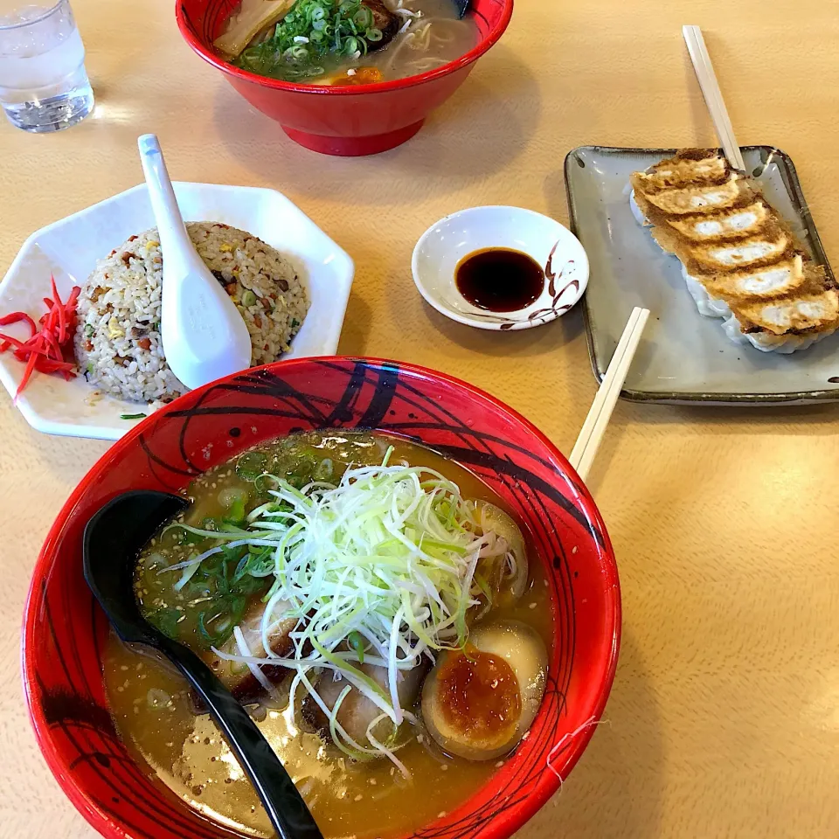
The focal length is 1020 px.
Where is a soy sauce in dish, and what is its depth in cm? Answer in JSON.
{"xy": [499, 279], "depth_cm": 55.1}
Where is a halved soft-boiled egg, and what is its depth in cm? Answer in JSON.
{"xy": [487, 690], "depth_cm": 37.5}
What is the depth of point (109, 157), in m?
0.610
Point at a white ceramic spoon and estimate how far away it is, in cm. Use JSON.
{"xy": [190, 291], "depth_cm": 46.1}
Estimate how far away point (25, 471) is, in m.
0.478
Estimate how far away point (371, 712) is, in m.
0.374
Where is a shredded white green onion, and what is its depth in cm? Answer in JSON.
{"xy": [364, 580], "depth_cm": 38.3}
